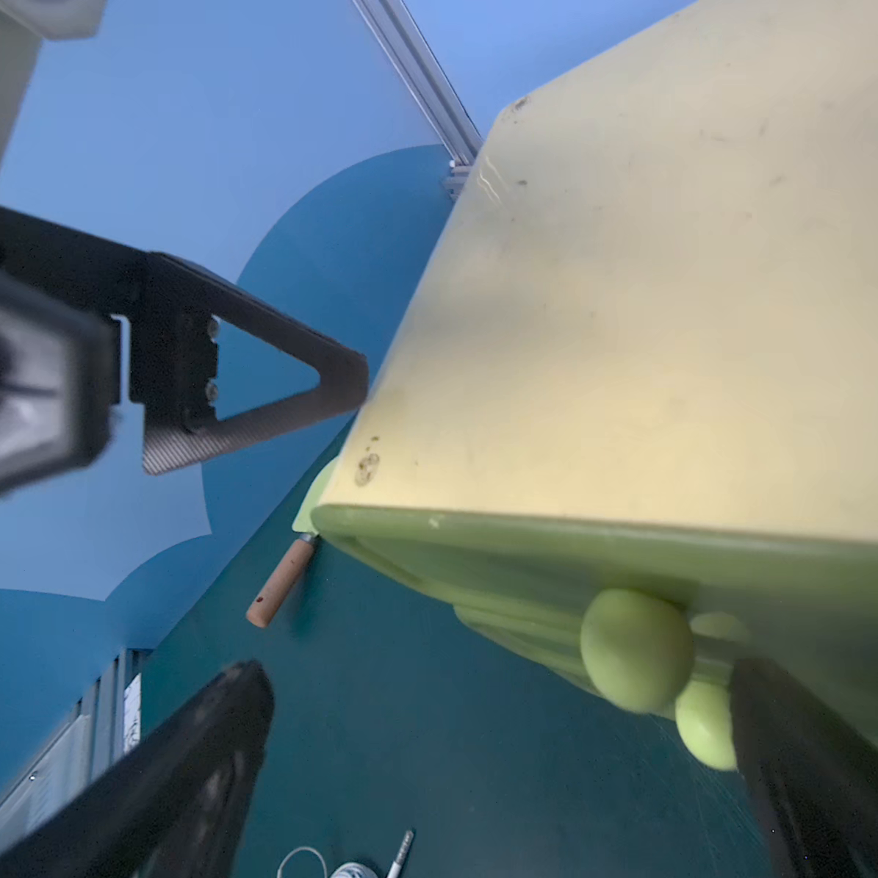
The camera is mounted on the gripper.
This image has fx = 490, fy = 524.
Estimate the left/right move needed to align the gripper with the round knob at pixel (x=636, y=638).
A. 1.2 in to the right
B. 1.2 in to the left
A.
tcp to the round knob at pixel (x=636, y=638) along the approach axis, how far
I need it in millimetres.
12 mm
